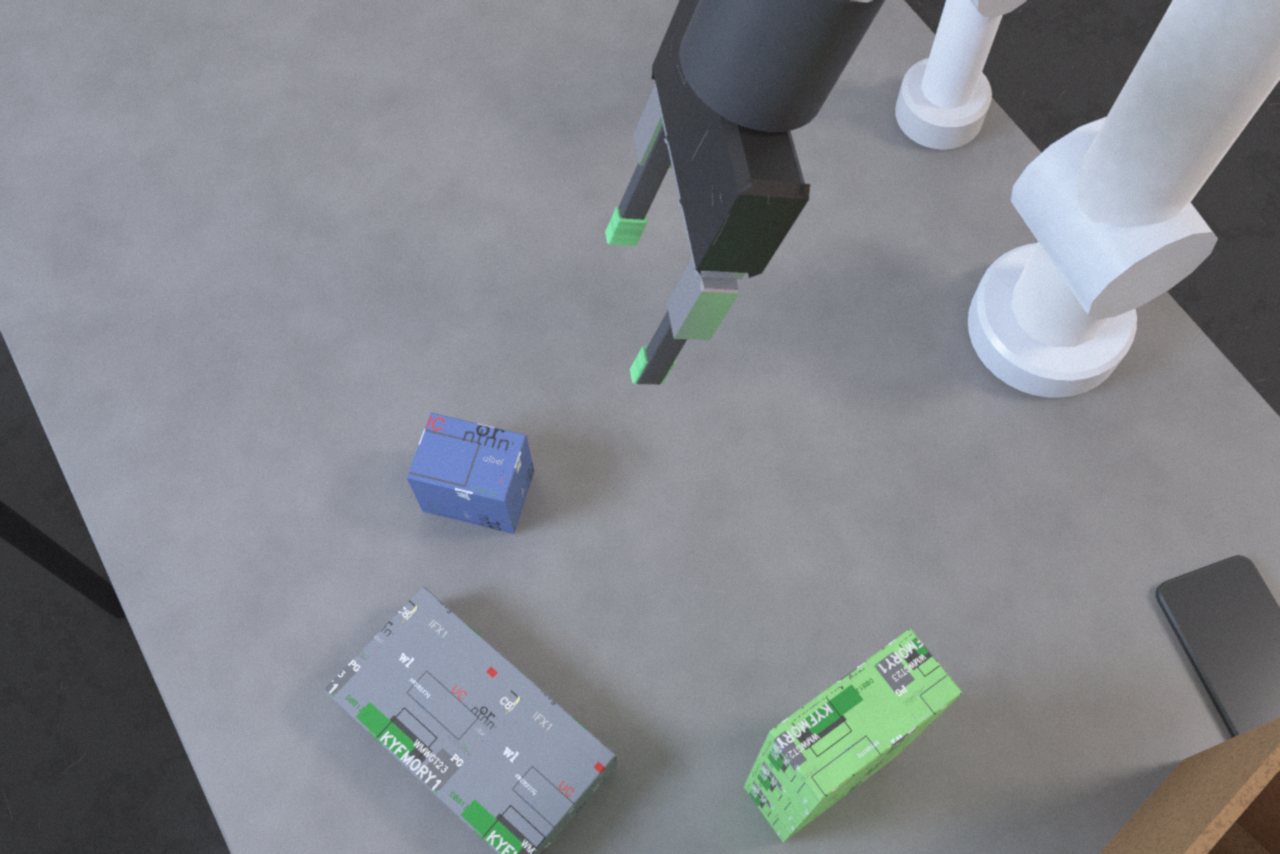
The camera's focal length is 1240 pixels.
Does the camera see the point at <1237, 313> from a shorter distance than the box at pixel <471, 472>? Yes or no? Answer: No.
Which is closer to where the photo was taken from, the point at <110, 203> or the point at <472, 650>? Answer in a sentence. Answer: The point at <472, 650> is nearer the lens.
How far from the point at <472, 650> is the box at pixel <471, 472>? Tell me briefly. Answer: About 111 millimetres apart.
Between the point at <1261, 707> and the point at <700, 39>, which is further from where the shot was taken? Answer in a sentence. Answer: The point at <1261, 707> is the farther one.
